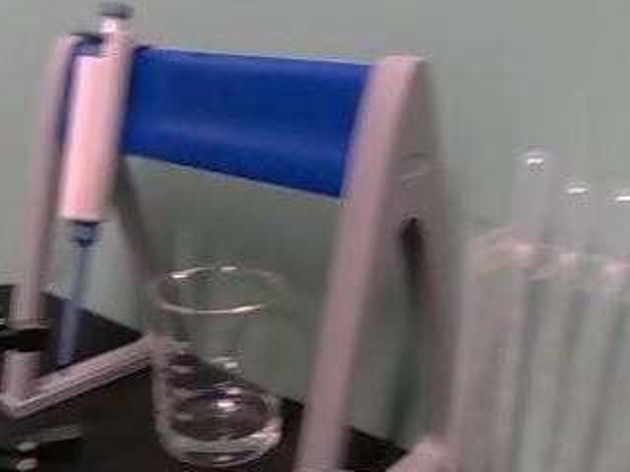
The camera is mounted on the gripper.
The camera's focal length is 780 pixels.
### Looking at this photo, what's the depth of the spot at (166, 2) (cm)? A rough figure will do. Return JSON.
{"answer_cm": 61}

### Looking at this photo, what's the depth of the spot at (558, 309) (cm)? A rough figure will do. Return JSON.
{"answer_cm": 44}

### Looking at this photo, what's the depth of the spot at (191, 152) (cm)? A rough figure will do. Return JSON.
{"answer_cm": 47}

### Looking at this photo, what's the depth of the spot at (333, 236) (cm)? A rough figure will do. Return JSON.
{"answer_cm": 55}

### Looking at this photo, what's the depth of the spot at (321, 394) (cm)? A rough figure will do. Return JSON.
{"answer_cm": 39}

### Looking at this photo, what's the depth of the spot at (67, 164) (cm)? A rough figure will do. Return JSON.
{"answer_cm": 49}

